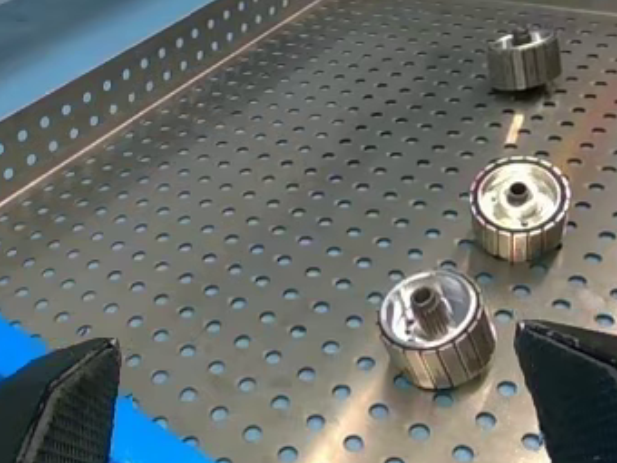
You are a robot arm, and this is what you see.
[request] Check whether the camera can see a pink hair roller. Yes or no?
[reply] No
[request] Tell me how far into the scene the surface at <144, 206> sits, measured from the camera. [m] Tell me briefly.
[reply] It's about 0.373 meters away.
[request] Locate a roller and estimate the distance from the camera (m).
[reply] <434, 329>, 0.251 meters
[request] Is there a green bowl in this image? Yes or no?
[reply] No
